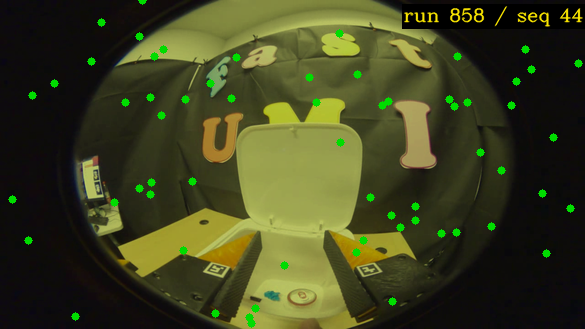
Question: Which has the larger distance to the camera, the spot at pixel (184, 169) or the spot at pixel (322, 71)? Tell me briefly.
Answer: The spot at pixel (184, 169), by depth.

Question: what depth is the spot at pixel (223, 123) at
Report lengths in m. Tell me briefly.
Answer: Close to 0.681 metres.

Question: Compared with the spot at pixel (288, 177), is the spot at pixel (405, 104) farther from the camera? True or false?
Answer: true

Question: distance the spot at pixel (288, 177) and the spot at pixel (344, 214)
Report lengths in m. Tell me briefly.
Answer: Close to 0.108 metres.

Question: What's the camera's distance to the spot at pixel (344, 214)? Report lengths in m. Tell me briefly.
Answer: Looks like 0.205 metres.

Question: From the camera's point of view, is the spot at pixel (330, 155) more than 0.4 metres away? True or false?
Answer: false

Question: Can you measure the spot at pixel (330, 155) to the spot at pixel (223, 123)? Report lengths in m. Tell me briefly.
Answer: 0.707 metres

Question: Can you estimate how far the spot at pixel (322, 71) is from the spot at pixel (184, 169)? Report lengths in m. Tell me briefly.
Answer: I'd say 1.034 metres.

